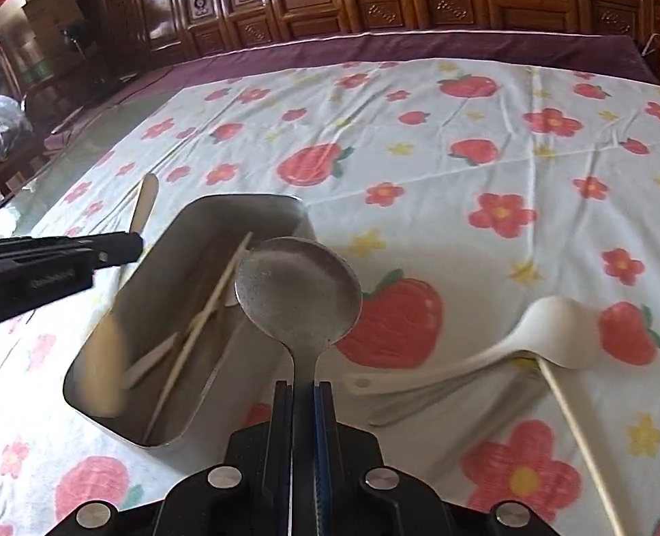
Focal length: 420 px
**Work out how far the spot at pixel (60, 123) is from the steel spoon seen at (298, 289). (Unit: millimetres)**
1795

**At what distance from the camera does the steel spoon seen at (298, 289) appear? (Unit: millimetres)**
140

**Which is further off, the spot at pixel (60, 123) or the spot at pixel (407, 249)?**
spot at pixel (60, 123)

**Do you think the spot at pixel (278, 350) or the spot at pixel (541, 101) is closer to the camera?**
spot at pixel (278, 350)

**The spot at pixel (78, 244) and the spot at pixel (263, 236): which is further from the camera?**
spot at pixel (263, 236)

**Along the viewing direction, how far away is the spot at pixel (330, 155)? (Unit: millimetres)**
450

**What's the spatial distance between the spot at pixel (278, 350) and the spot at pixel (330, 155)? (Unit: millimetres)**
249

